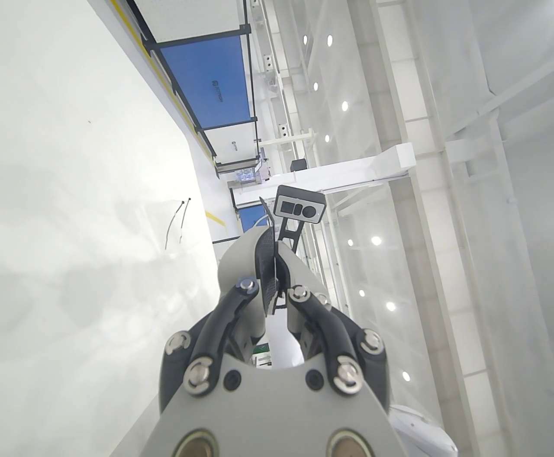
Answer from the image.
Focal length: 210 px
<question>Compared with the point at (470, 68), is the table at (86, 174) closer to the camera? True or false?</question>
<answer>true</answer>
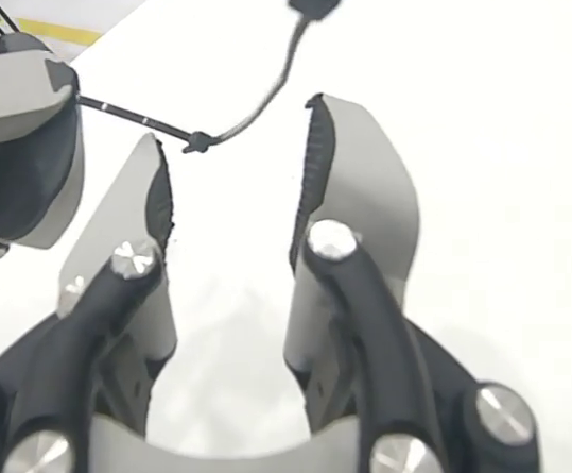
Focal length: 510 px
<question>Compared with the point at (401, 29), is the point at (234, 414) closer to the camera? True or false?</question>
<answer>true</answer>
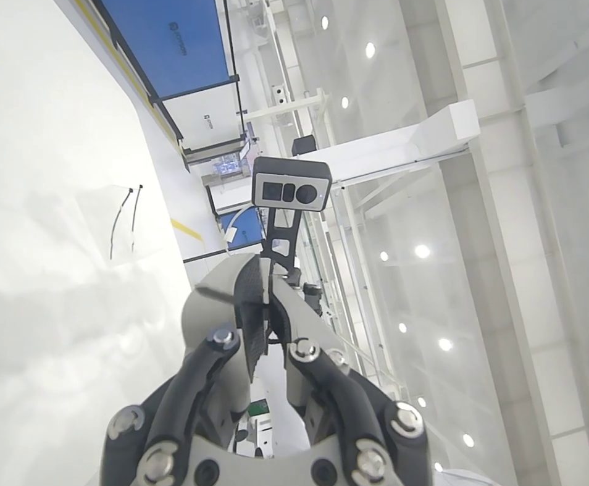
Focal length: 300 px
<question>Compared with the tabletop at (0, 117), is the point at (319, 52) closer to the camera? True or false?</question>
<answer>false</answer>
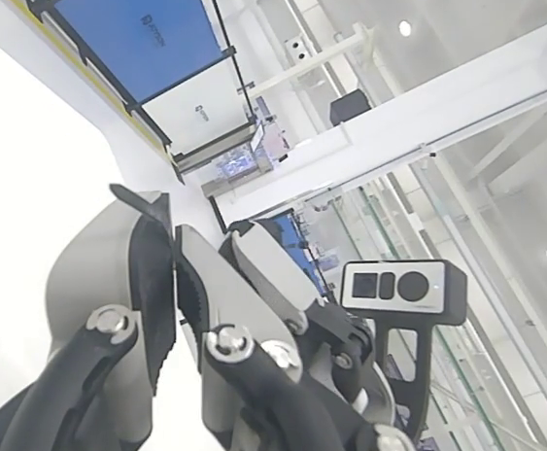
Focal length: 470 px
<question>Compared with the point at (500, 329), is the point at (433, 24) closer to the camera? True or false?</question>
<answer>true</answer>
